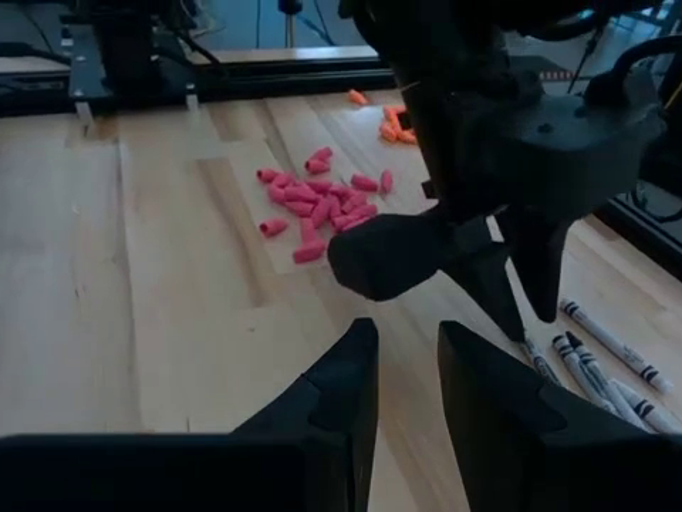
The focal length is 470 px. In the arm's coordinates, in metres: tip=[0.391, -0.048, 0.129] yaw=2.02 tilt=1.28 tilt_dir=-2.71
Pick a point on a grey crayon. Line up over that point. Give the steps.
Grey crayon: pixel (617, 347)
Going straight down, the gripper lands: below the image
Gap right in the image ≈ 0.157 m
Gap up in the image ≈ 0.124 m
Image right, in the arm's axes = (cos(yaw), sin(yaw)) = (cos(2.02), sin(2.02)) = (-0.434, 0.901)
Image up, in the arm's axes = (-sin(yaw), cos(yaw)) = (-0.901, -0.434)
Move = gap right × image right + gap up × image up = 0.157 × (-0.434, 0.901) + 0.124 × (-0.901, -0.434) = (-0.180, 0.088) m
New position = tip + move = (0.391, -0.048) + (-0.180, 0.088) = (0.211, 0.040) m
Length of the move = √((-0.180)² + 0.088²) = 0.200 m
Lined up already (within 0.02 m)? 0.200 ≥ 0.02, so no
